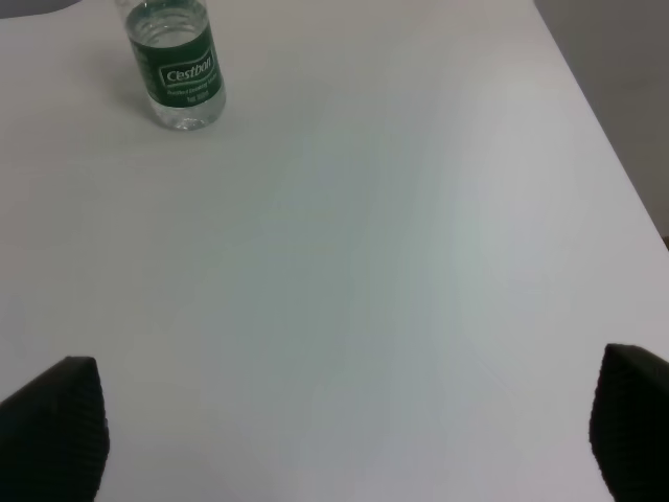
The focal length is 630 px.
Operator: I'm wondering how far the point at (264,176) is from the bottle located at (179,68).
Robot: 93 mm.
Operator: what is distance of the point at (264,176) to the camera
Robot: 459 mm.
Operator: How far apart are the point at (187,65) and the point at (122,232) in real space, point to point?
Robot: 124 mm.
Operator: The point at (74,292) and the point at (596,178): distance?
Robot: 372 mm.
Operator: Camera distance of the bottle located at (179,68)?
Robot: 442 mm.
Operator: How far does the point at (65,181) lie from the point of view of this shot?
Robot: 442 mm.
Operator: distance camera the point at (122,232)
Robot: 419 mm.
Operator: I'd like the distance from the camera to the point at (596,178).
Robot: 479 mm.
